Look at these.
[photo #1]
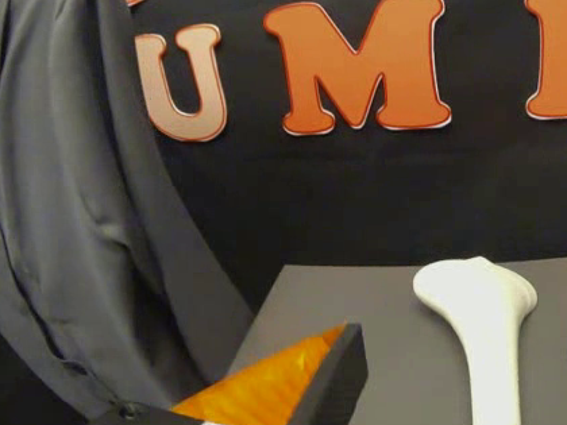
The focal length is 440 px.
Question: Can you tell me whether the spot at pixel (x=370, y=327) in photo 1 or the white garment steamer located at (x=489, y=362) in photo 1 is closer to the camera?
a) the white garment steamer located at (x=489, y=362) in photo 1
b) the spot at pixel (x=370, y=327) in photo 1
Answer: a) the white garment steamer located at (x=489, y=362) in photo 1

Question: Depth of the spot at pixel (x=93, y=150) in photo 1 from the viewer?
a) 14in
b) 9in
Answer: a) 14in

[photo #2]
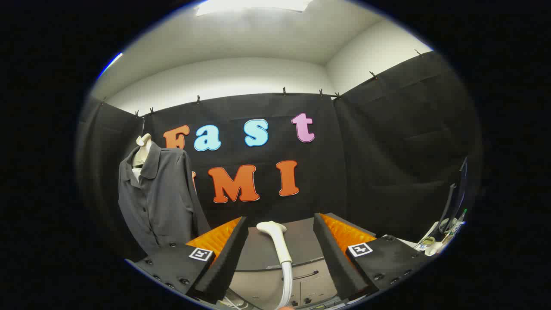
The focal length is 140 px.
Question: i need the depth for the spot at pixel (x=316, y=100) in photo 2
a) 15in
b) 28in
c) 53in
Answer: c) 53in

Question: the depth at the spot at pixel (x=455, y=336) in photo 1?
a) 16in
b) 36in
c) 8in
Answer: a) 16in

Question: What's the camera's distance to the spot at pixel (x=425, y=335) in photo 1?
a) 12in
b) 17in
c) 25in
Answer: b) 17in

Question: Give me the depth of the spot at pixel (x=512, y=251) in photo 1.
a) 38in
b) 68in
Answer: a) 38in

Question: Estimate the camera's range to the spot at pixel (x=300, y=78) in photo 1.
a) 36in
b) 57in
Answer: a) 36in

